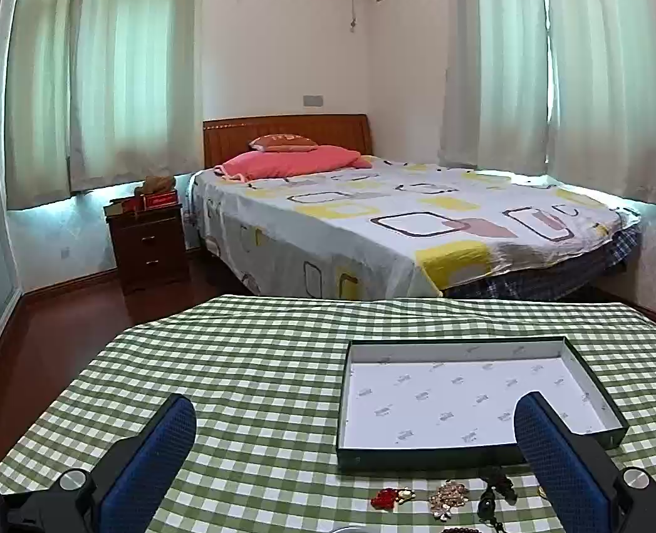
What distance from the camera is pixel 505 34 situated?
5.652ft

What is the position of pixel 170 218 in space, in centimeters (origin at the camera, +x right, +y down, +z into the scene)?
(-93.8, -28.9, 214.6)

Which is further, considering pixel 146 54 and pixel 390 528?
pixel 146 54

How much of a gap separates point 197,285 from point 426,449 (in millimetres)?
2079

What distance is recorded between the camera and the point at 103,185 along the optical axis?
6.853 feet

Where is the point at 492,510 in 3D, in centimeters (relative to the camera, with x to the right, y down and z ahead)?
(14.8, 22.3, 27.7)

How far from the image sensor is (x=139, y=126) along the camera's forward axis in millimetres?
2168

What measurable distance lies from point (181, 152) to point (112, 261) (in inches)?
33.95

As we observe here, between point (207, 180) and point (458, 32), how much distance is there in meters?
1.794

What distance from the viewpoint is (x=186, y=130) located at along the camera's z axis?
229.4cm

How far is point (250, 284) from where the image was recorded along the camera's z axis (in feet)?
5.373

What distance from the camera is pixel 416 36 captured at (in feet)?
7.923

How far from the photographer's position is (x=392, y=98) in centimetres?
280.3

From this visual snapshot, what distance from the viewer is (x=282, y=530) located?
28.6 centimetres

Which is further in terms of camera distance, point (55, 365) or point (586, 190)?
point (586, 190)

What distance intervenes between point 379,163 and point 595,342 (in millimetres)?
2383

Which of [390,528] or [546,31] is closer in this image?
[390,528]
